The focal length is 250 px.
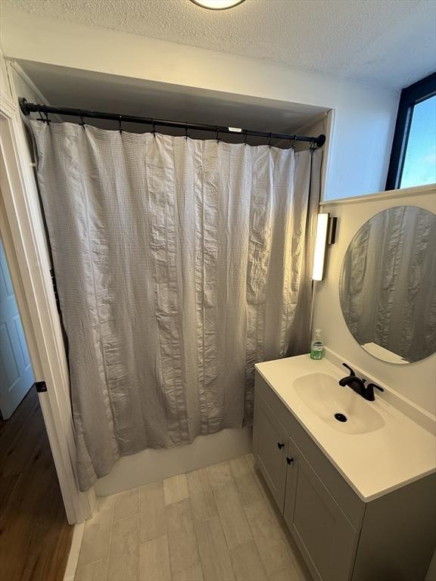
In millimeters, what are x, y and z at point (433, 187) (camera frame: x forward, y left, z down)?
(986, -860, -409)

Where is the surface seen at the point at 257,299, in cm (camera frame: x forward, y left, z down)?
(159, -26, 6)

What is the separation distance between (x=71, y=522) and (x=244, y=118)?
2.62 m

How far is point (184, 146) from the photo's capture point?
49.6 inches

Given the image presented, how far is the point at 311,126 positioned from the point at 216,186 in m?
0.80

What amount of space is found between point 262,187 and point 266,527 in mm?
1990

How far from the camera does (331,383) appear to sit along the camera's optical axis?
142cm

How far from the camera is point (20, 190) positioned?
1.02m

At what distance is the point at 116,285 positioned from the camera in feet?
4.28

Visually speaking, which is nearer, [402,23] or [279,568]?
[402,23]

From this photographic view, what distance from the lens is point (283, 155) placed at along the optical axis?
4.69 ft

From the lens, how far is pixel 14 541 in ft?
4.59

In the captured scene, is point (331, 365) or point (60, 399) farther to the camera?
point (331, 365)

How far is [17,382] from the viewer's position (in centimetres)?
247

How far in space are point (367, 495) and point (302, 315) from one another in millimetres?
1046

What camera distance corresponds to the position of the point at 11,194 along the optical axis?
1009 millimetres

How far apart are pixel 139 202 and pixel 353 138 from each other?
130 centimetres

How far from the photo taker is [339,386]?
1.38 meters

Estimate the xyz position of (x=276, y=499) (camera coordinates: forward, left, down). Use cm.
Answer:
(143, -34, 121)

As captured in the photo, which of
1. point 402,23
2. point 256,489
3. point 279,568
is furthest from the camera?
point 256,489

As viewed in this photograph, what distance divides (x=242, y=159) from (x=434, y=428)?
1538mm

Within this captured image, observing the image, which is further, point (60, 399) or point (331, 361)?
point (331, 361)

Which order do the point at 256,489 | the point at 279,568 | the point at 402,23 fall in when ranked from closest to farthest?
the point at 402,23 → the point at 279,568 → the point at 256,489
